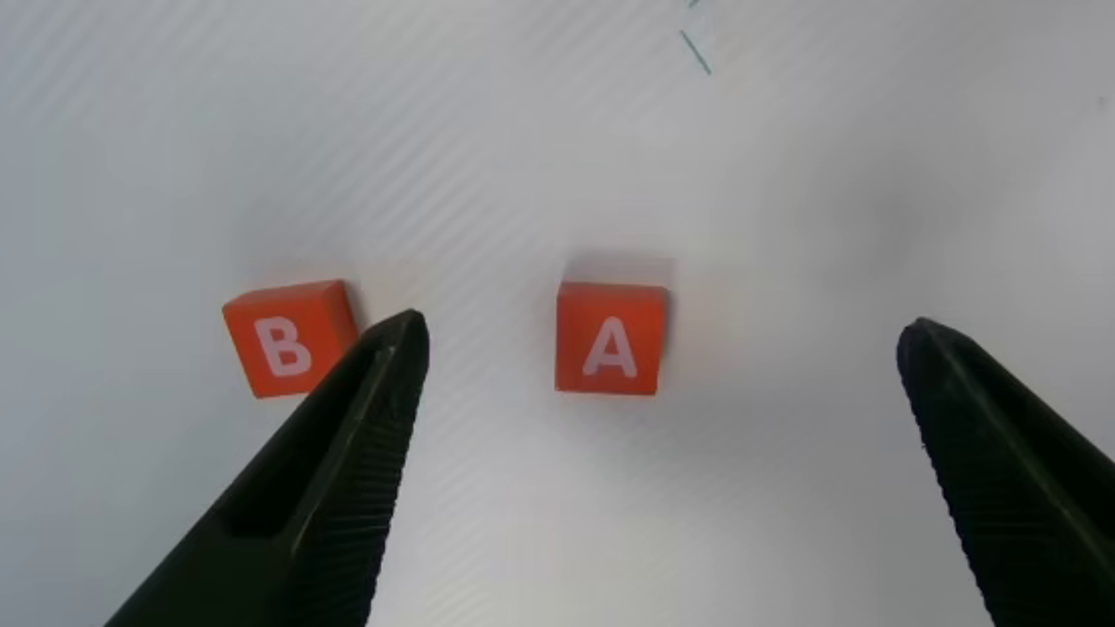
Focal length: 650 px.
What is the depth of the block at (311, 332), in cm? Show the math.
Real size ≈ 3.3 cm
Opposite edges: (238, 352), (353, 322)
Apparent size = √((353 - 238)² + (352 - 322)²) = 119 px
Distance from the camera = focal length · real size / apparent size = 650 · 3.3 / 119 = 18.0 cm
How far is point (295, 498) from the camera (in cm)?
8.5
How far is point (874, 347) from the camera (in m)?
0.200
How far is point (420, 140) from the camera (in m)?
0.177
